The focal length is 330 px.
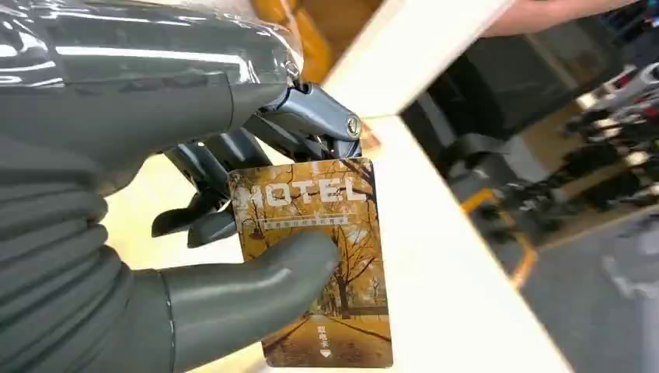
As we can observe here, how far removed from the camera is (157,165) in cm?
25.5

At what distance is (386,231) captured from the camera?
1.314ft

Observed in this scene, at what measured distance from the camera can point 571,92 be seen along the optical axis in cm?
85.9

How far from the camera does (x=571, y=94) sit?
860 mm

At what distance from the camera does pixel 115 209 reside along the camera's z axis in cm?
22.2
